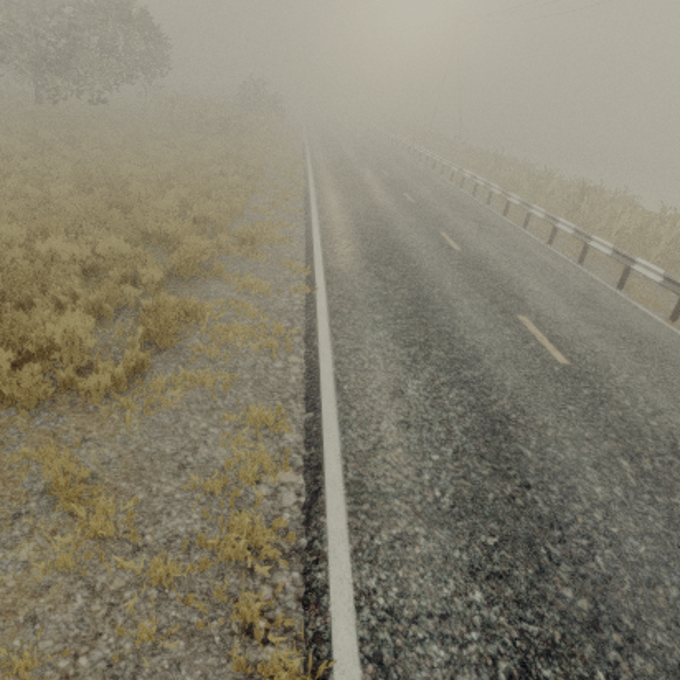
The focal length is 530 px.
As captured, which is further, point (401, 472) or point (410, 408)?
point (410, 408)

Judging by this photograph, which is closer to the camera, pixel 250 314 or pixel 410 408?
pixel 410 408

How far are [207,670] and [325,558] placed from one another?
118 centimetres

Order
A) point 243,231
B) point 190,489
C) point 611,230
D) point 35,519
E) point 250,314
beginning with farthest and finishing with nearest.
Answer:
point 611,230 → point 243,231 → point 250,314 → point 190,489 → point 35,519

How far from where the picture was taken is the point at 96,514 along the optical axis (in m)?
4.16

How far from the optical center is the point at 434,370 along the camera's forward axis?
24.3 feet

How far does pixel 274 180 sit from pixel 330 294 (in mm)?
11585

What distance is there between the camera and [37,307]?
257 inches

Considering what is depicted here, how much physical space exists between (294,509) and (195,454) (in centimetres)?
112

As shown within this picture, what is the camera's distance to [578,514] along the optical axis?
5.33 metres

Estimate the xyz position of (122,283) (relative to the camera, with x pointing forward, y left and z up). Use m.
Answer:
(8.25, 3.59, 0.94)

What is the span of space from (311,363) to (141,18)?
2221 cm

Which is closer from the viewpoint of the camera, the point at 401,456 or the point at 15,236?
the point at 401,456

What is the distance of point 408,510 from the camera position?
4911mm

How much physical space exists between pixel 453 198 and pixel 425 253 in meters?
9.87

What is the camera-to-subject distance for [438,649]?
12.5 ft

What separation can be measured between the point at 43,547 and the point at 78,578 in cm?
41

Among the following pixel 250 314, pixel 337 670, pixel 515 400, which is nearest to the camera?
pixel 337 670

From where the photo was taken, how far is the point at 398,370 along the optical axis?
7.22 m

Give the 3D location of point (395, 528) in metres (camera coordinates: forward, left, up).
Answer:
(4.69, -0.42, -1.56)

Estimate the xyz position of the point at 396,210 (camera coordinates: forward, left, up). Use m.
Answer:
(16.99, -1.74, 4.21)
